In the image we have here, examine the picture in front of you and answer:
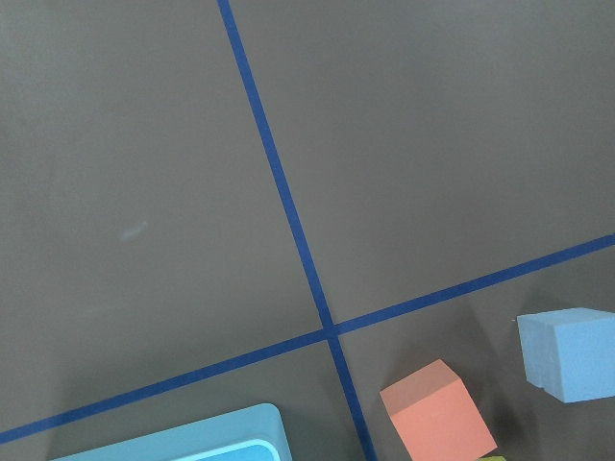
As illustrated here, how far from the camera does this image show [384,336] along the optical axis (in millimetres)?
397

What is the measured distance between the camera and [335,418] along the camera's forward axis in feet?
1.298

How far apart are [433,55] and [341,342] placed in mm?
270

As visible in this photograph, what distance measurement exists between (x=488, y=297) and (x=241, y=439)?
241 mm

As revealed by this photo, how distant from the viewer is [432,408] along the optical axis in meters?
0.334

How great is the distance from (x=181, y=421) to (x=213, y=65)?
0.318 m

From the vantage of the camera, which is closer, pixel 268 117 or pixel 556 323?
pixel 556 323

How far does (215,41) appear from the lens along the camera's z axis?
399 mm

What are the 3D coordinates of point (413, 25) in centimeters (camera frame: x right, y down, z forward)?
(9.5, -18.6, 40.0)

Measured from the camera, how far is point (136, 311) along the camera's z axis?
0.396 metres

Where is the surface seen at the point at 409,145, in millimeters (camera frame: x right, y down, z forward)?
(92, -78, 399)

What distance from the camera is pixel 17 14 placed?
1.314ft

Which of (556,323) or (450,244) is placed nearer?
(556,323)

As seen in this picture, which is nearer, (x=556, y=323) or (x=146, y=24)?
(x=556, y=323)

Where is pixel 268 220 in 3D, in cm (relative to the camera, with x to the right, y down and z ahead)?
(-3.5, -1.1, 39.8)

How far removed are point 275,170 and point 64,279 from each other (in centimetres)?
21.1

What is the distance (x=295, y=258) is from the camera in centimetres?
39.7

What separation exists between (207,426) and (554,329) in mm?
287

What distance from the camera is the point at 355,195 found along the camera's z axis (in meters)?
0.398

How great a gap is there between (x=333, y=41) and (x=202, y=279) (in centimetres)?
24.3

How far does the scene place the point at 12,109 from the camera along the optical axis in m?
0.399
